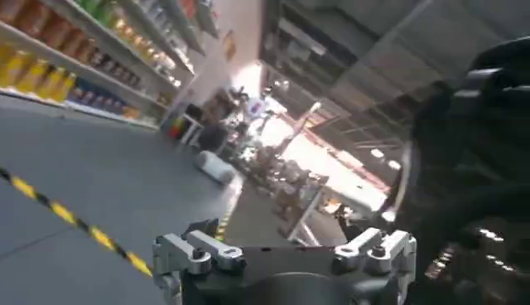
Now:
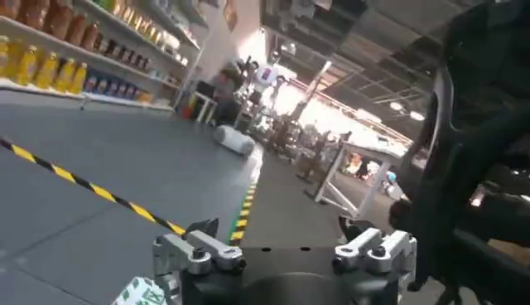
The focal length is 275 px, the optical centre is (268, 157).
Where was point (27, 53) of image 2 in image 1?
[14, 57]
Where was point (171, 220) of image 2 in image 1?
[131, 249]
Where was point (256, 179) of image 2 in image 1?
[231, 210]
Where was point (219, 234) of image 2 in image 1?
hidden
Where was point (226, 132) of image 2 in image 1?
[208, 157]
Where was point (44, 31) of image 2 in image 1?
[37, 39]
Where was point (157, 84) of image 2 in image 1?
[146, 102]
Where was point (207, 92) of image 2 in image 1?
[195, 115]
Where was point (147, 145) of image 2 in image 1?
[124, 163]
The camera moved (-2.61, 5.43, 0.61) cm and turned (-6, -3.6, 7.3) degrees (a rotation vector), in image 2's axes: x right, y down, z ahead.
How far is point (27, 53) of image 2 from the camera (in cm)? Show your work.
Same point in image 1: (14, 57)
Lens distortion: small
Corrected for the turn = (14, 57) rotated by (6, 3.6, -7.3) degrees = (24, 62)
Disparity in y = 62 − 53 = 9 px, too small to triangulate
Estimated depth ≈ 155.5 cm
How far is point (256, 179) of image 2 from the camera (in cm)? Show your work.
Same point in image 1: (231, 210)
Lens distortion: small
Corrected for the turn = (231, 210) rotated by (6, 3.6, -7.3) degrees = (254, 184)
Disparity in y = 184 − 179 = 5 px, too small to triangulate
Estimated depth ≈ 304.0 cm
